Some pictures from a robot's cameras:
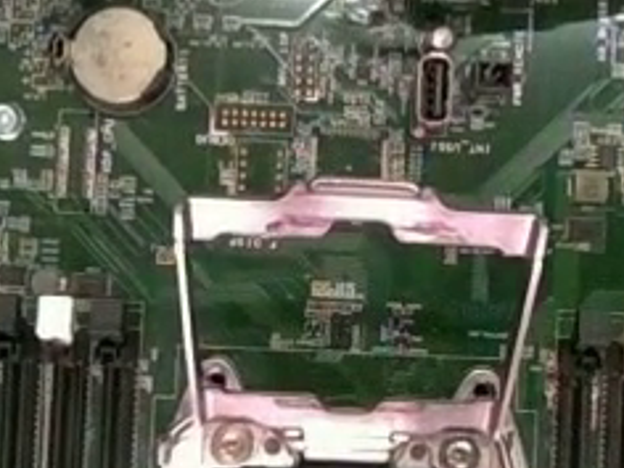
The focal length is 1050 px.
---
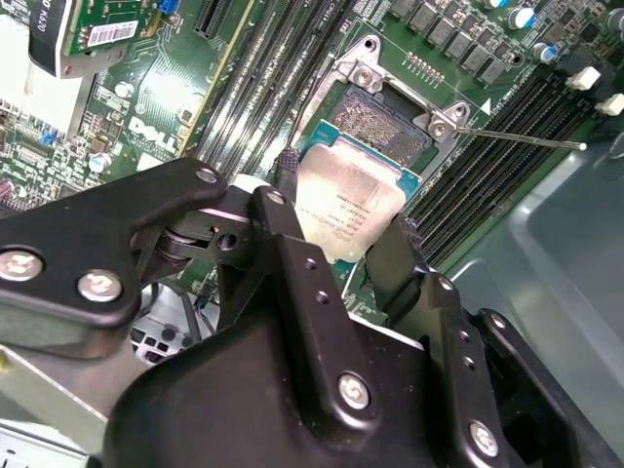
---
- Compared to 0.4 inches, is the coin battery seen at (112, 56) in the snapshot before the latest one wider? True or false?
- True.
